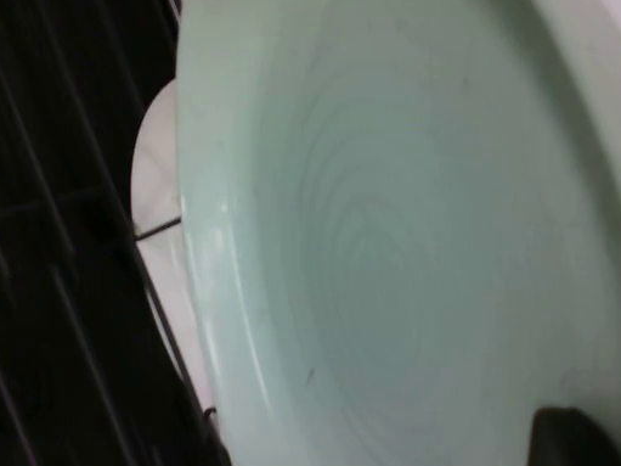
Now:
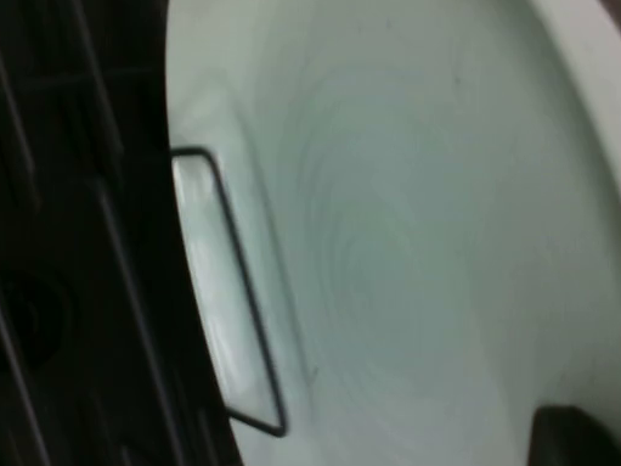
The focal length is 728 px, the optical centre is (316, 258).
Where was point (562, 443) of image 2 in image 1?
on the gripper
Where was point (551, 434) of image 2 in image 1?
on the gripper
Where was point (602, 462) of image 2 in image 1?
on the gripper
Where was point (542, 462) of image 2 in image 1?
on the gripper
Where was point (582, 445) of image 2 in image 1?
on the gripper
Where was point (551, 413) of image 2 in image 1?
on the gripper
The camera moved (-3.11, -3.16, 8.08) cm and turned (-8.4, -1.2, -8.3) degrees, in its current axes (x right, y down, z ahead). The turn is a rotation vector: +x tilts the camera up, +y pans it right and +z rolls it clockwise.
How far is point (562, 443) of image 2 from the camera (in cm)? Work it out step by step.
Match in image 1: it moves with the camera, so can't triangulate
Depth ~ 10.0 cm
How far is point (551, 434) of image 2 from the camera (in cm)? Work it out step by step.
Match in image 1: it moves with the camera, so can't triangulate
Depth ~ 10.5 cm
